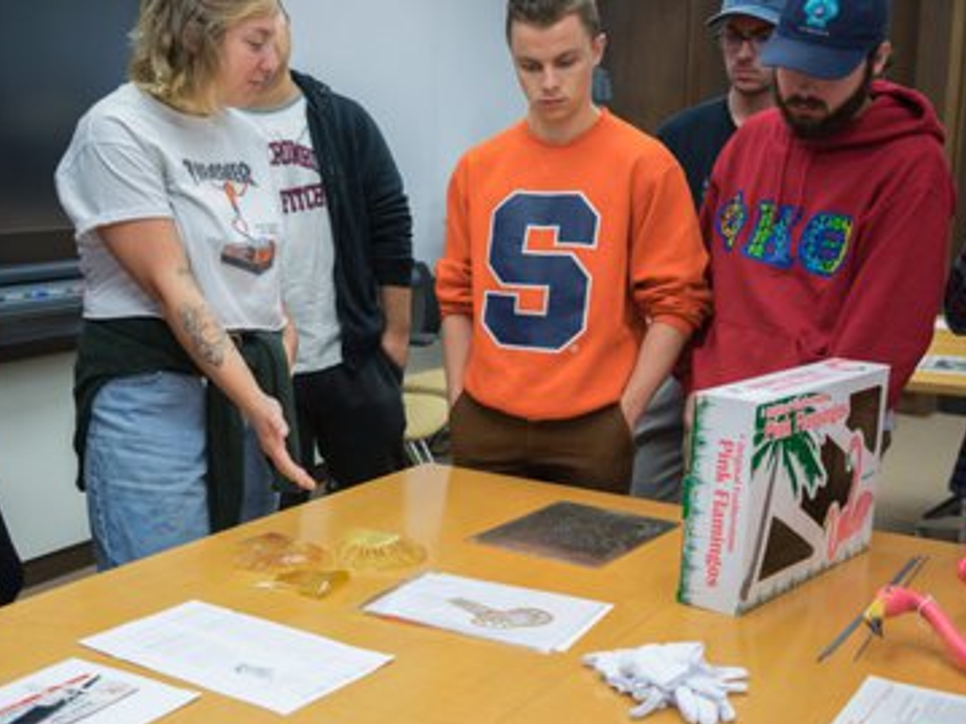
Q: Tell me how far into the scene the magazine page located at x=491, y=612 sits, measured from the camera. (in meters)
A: 2.09 m.
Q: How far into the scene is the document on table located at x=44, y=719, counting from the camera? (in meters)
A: 1.83 m.
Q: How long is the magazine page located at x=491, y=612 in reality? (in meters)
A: 0.27 m.
